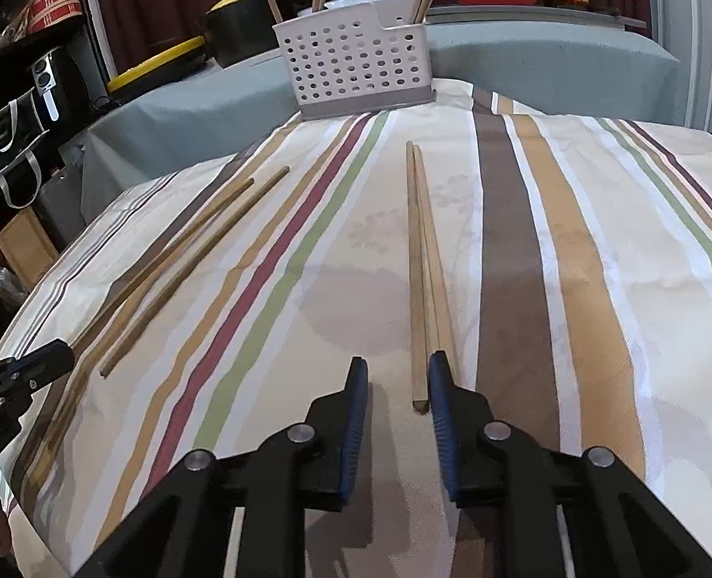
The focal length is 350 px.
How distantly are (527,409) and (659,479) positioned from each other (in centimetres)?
5.9

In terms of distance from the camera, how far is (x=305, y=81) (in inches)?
15.32

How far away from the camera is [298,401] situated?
133mm

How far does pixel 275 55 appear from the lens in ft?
1.759

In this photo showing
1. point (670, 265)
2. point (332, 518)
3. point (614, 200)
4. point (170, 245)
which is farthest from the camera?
point (170, 245)

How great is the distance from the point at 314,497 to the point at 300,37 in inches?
17.89

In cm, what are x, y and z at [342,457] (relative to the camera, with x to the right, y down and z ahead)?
(-0.4, 3.9, 7.2)

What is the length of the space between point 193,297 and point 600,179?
290 millimetres

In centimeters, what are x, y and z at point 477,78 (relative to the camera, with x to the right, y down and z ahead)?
(17.2, -31.5, 41.9)

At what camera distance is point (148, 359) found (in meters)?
0.173

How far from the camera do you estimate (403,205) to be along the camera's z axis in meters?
0.218

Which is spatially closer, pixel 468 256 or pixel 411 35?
pixel 468 256

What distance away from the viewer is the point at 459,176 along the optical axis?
9.05 inches

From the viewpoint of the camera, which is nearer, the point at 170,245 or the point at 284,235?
the point at 284,235

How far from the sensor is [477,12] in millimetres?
405

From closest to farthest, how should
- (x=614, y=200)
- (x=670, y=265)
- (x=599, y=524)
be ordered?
1. (x=599, y=524)
2. (x=670, y=265)
3. (x=614, y=200)

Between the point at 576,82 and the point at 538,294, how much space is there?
0.454 metres

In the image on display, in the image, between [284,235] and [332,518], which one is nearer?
[332,518]

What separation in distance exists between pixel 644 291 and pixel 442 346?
103 mm

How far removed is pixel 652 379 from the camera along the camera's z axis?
0.299 feet

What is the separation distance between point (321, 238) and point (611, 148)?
0.256 metres

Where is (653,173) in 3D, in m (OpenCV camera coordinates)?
(0.229, -0.091, 0.181)

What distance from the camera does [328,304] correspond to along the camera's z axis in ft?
0.555
